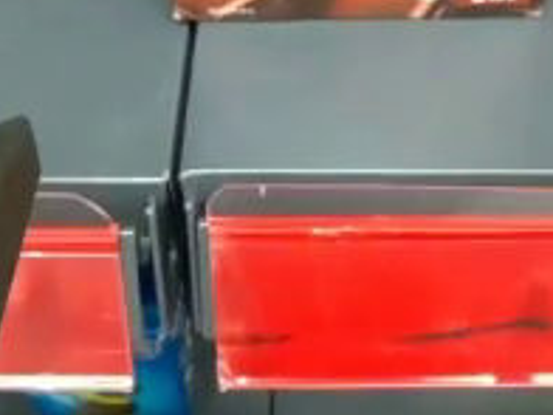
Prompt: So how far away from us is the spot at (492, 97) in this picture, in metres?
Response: I'd estimate 0.211 metres.

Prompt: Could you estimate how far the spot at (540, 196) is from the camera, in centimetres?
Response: The spot at (540, 196) sits about 19.3 centimetres away.

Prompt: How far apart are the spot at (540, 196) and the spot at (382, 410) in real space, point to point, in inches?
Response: My estimate is 15.7 inches.

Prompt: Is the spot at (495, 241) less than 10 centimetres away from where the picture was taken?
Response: no

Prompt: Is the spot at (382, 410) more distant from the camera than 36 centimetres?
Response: yes

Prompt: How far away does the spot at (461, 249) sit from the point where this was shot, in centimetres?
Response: Depth: 19.8 centimetres.

